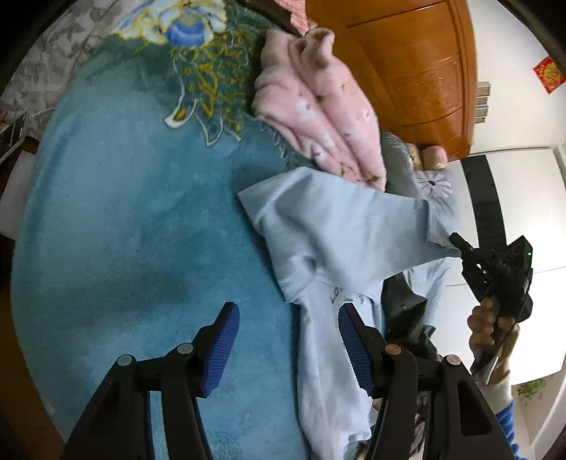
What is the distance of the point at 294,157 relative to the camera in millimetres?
257

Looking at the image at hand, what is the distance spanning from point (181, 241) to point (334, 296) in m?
0.220

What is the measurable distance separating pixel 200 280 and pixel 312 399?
190 millimetres

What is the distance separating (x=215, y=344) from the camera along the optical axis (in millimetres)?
79

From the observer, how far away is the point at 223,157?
0.166 metres

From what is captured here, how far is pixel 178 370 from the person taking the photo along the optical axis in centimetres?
6.1

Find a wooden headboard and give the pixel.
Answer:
[407, 64]

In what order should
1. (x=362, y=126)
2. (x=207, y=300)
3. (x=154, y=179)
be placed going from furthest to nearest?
(x=362, y=126)
(x=207, y=300)
(x=154, y=179)

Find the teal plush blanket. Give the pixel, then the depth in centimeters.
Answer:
(124, 212), 10.3 centimeters

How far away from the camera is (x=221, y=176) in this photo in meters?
0.164

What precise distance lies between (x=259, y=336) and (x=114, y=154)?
0.586 feet

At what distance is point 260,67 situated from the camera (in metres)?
0.219

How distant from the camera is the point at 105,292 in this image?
0.090m

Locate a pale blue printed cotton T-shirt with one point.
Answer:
[340, 241]

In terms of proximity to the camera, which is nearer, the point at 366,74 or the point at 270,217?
the point at 270,217

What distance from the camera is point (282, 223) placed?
0.174 metres

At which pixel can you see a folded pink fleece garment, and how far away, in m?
(318, 106), 0.217 m

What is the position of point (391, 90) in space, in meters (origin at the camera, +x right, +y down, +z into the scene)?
(0.427, -0.640, 0.634)

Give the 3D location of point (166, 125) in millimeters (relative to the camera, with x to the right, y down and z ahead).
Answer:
(-88, -91, 124)

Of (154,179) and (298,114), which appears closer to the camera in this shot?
(154,179)

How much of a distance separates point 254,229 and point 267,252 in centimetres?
2.5
